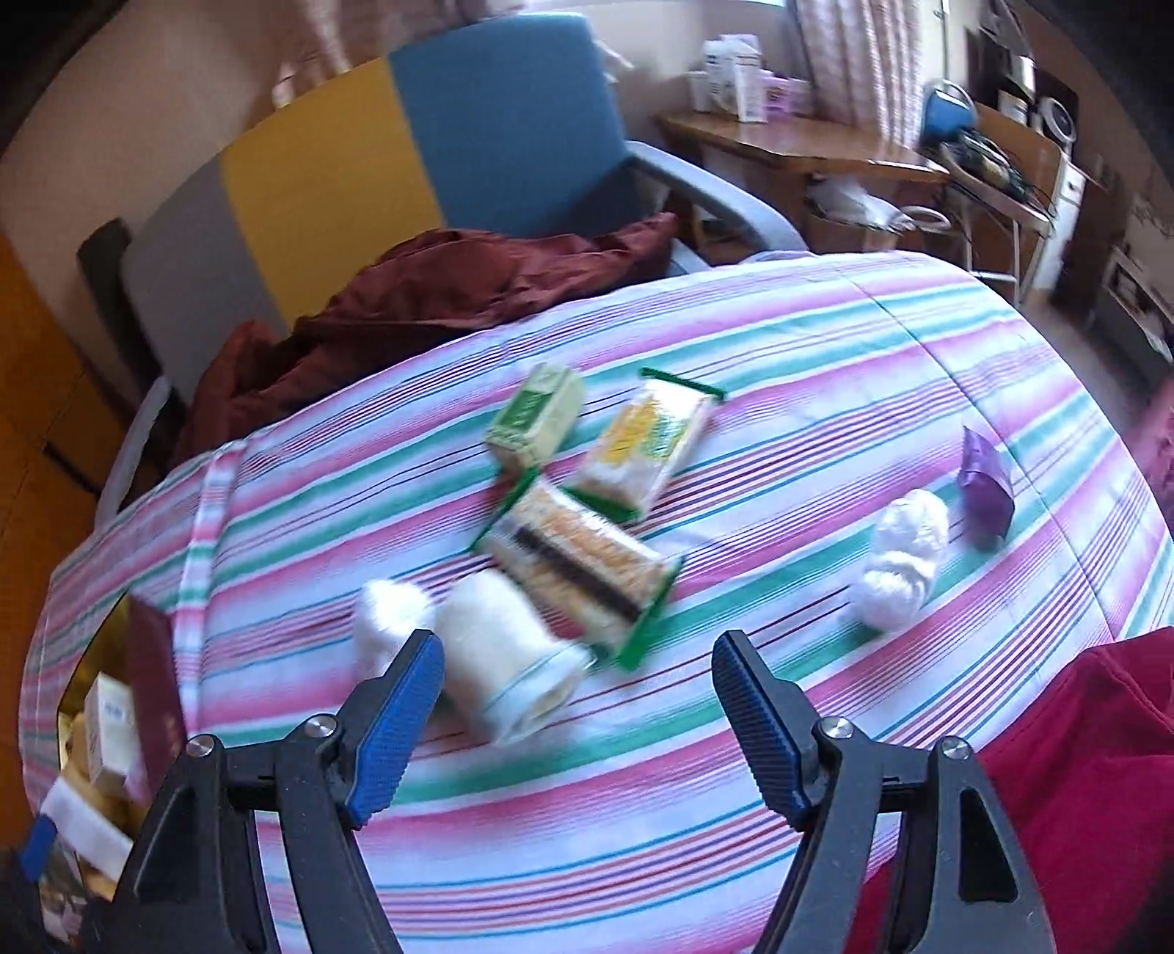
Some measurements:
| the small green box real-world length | 8 cm |
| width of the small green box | 4 cm |
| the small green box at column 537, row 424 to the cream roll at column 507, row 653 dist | 14 cm |
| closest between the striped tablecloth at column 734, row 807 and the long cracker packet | the striped tablecloth |
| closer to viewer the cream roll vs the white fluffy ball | the cream roll |
